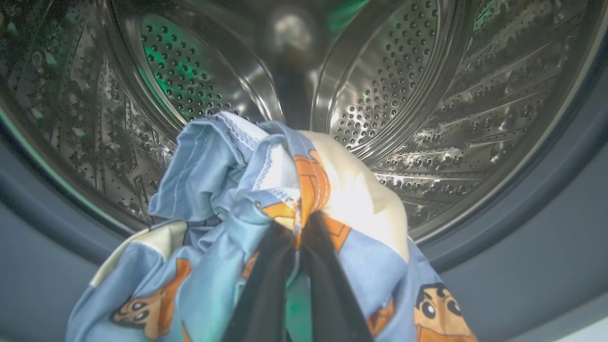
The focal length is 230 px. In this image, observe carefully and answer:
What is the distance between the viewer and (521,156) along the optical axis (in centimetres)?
12.7

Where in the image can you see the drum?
(427, 95)

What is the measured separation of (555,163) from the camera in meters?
0.108

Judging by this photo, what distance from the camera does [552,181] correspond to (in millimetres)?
108

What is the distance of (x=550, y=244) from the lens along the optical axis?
0.100 meters

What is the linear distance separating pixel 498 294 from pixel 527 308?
0.040 feet

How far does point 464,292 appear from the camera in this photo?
124mm

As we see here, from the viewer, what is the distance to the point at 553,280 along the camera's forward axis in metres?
0.094

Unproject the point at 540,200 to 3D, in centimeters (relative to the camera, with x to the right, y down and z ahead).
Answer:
(11.9, 1.8, 11.0)

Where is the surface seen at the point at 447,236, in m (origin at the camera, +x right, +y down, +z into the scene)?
(0.094, 0.047, 0.149)

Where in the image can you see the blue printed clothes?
(223,190)

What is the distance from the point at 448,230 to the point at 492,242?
2.8 centimetres

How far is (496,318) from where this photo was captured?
106mm

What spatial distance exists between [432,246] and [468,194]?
42mm

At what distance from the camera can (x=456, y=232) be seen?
0.477 feet
